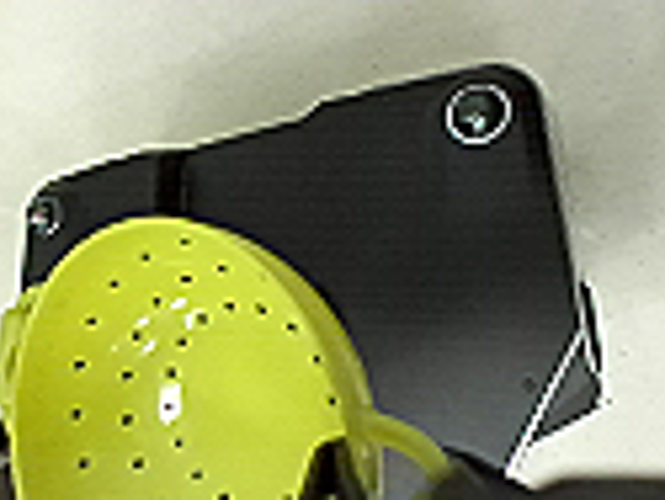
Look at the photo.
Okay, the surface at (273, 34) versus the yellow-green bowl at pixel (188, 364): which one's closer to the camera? Measured from the camera, the closer of the surface at (273, 34) and the yellow-green bowl at pixel (188, 364) is the yellow-green bowl at pixel (188, 364).
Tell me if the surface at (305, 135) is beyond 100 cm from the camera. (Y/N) N
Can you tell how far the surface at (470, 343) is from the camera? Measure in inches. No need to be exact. The camera sees the surface at (470, 343) at a depth of 16 in.
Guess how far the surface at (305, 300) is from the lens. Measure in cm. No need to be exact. The surface at (305, 300) is at a depth of 15 cm.
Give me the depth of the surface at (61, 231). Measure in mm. From the lens, the surface at (61, 231) is about 620 mm away.
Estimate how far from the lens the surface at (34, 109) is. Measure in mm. The distance between the lens and the surface at (34, 109) is 1008 mm.
